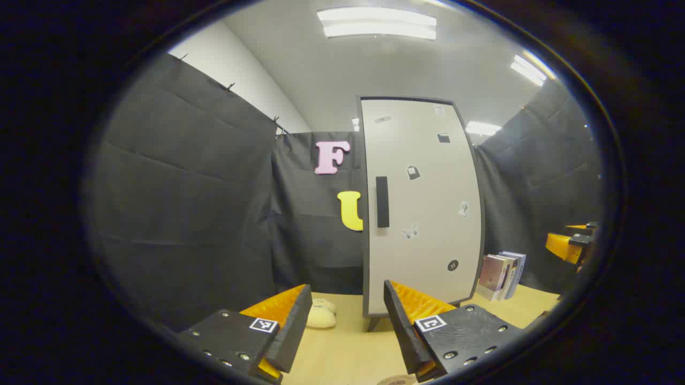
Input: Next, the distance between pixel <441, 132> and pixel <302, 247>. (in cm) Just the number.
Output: 109.8
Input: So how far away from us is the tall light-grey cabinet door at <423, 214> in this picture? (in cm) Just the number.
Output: 47.9
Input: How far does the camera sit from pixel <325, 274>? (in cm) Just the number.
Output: 105.0
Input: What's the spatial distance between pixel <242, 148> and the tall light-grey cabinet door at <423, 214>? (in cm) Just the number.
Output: 114.0
